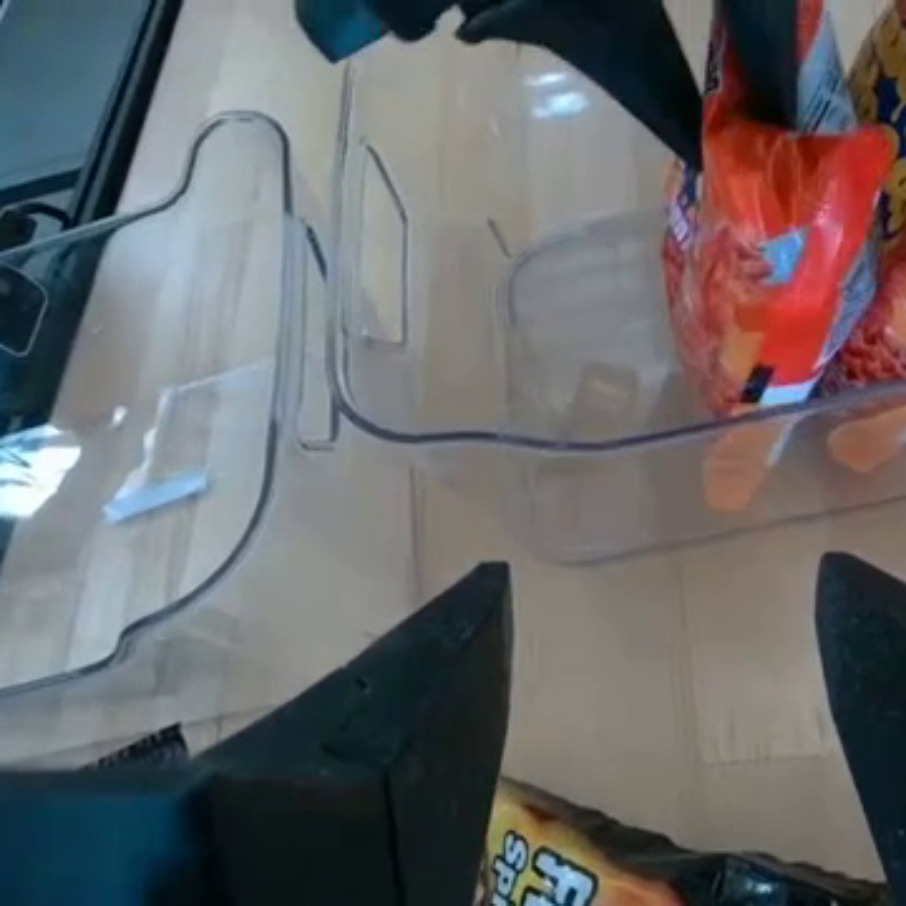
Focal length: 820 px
What left-right shift would put the TCP in line with the dark packet near column 582, row 866 (centimeters)? Reply in plain English.

About 1.0 centimetres left, I think.

How much approach distance remains between the fingertips and the dark packet near column 582, row 866 (centimeters)? Reply in plain English.

3.9 centimetres more.

